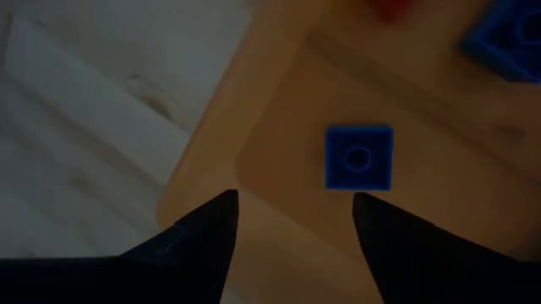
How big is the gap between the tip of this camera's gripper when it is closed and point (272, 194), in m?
0.07

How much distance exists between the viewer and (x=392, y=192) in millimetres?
159

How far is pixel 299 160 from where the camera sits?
0.17 meters

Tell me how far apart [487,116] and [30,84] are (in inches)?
11.38

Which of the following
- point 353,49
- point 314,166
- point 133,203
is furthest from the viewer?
point 133,203

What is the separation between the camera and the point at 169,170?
18.7 cm

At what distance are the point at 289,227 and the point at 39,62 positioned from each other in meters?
0.20

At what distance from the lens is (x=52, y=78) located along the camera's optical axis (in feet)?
0.62

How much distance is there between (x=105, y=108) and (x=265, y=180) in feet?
0.40

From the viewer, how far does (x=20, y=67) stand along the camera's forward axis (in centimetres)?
19.2

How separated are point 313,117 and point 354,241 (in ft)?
0.27

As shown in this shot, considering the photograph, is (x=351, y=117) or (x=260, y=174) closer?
(x=351, y=117)

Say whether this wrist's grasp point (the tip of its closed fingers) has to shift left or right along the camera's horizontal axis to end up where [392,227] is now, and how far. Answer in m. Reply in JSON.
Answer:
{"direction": "right", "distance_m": 0.023}

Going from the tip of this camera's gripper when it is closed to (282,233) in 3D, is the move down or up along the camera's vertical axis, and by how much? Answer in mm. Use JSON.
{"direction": "down", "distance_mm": 35}

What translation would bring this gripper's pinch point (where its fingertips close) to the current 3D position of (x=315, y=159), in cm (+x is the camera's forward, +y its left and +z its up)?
(5.5, -1.5, 1.5)

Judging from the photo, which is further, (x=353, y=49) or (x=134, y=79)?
(x=134, y=79)

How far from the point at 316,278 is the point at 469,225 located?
0.10 metres

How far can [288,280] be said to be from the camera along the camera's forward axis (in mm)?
190

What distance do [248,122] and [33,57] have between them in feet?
0.52

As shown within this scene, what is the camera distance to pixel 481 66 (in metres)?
0.13

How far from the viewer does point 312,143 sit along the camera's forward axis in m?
0.16

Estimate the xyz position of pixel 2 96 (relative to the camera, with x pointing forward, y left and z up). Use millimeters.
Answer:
(201, 200, 42)

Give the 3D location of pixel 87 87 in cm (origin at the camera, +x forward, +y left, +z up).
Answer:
(18.4, 12.6, 4.5)

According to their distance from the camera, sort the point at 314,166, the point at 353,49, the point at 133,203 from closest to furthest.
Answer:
1. the point at 353,49
2. the point at 314,166
3. the point at 133,203

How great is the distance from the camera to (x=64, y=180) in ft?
0.69

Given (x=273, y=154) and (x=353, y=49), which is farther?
(x=273, y=154)

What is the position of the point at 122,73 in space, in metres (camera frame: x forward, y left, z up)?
(0.176, 0.098, 0.051)
